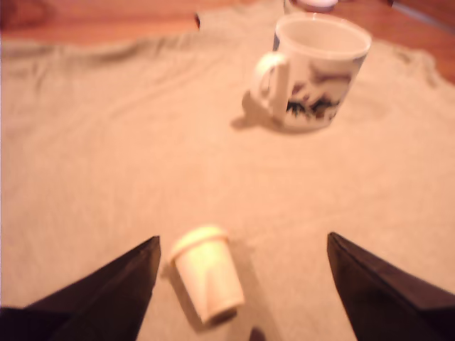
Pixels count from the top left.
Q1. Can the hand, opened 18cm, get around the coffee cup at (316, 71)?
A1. yes

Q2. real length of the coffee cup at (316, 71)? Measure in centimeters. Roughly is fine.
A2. 11cm

